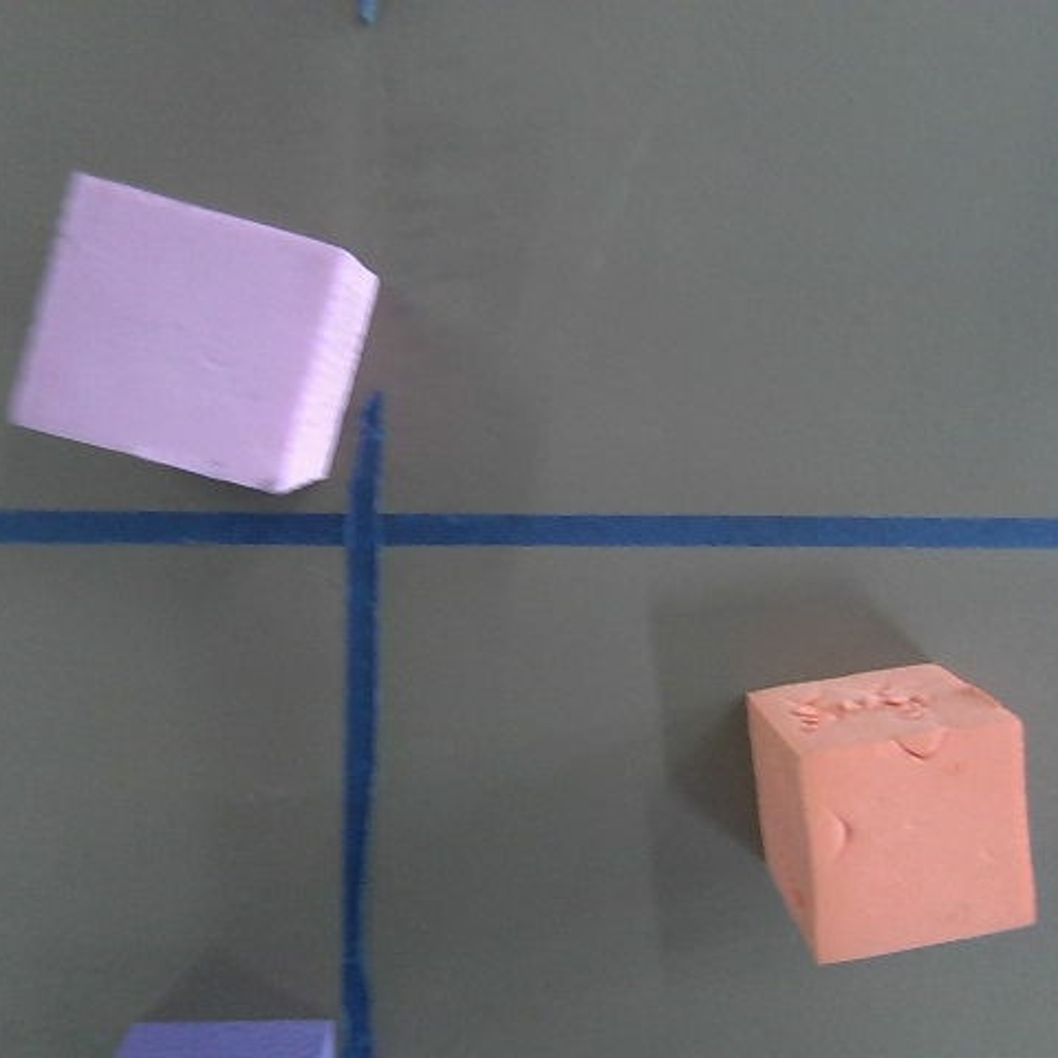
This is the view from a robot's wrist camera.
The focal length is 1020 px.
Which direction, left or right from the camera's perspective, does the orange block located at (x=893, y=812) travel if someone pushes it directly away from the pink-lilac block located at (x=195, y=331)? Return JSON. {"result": "right"}
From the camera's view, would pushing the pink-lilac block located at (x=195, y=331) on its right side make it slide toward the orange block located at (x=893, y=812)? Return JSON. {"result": "no"}
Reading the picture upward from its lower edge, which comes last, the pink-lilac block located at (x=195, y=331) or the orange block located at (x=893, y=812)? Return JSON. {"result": "the pink-lilac block"}
